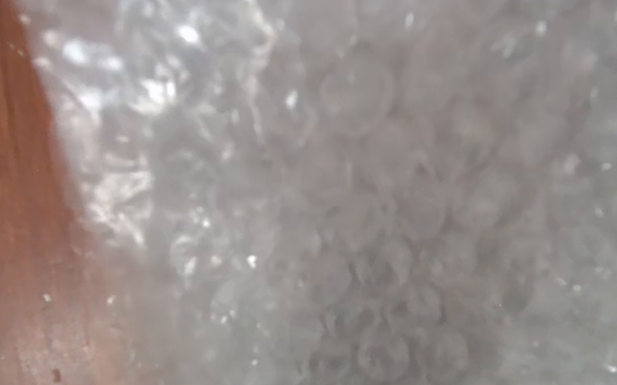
The range from the camera to pixel (70, 217) is 9 centimeters.
Looking through the camera, pixel (82, 317) is about 9 centimeters away.
Pixel (78, 295) sits 9 centimeters from the camera.
The camera depth at pixel (560, 339) is 9 centimeters.
